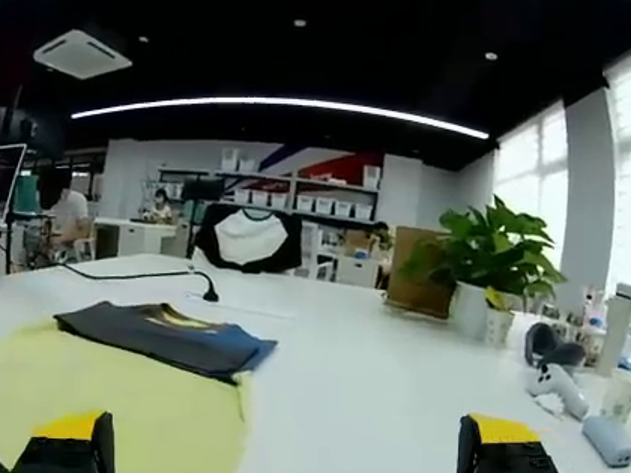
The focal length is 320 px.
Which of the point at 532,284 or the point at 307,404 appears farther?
the point at 532,284

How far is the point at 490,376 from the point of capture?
0.457 m

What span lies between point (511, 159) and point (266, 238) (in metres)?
3.568

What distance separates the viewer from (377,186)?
17.378 ft

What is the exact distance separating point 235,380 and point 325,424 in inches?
4.65

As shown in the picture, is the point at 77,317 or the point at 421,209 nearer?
the point at 77,317

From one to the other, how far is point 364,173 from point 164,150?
3767 mm

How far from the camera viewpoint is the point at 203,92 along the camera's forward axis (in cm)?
377.2

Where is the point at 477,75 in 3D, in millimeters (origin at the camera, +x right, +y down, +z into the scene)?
(1614, -1629, 2562)

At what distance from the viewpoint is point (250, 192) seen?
543.3 cm

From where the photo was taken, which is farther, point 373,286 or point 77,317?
point 373,286

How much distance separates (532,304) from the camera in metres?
0.647

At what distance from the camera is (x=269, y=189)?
541.9 centimetres

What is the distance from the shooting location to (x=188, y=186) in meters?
4.019

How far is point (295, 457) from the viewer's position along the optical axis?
0.220 m

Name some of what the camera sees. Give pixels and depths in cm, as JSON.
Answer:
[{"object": "potted plant", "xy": [493, 269], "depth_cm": 67.6}, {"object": "template", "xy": [178, 442], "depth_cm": 20.5}, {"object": "garment", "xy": [170, 337], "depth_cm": 41.5}]

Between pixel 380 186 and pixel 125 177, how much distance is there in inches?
191.66

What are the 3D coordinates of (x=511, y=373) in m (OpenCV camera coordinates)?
(0.380, 0.242, 0.477)
